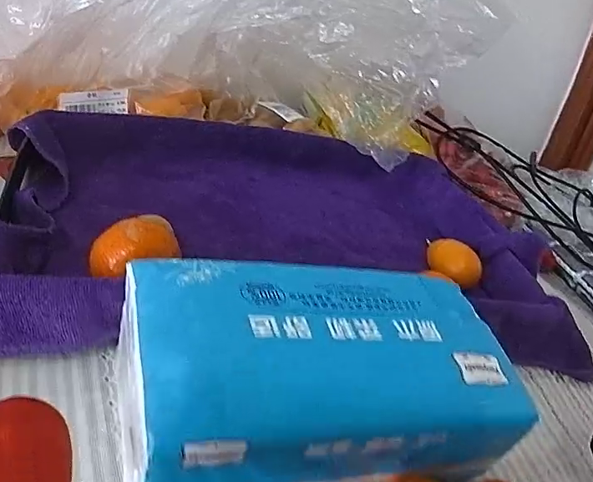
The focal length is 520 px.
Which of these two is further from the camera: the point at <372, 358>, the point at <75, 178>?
point at <75, 178>

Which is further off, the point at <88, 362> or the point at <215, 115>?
point at <215, 115>

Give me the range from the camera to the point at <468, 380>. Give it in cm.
18.0

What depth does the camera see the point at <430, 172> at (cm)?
43.9

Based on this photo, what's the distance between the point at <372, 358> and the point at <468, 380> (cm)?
4.1

